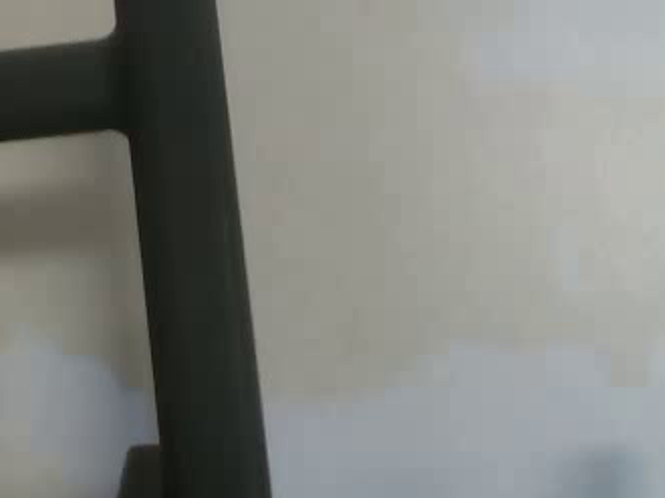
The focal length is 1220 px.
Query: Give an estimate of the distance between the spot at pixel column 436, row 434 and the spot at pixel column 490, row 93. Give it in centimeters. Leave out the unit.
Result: 6.9
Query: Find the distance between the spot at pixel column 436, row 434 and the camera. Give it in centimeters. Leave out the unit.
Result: 24.0
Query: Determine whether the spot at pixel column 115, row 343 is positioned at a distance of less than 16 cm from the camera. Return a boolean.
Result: False
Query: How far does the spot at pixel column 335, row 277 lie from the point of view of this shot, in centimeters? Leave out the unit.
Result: 24.4
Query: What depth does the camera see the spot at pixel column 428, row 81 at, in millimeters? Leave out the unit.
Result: 249
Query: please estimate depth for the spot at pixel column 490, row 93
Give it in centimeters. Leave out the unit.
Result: 24.9
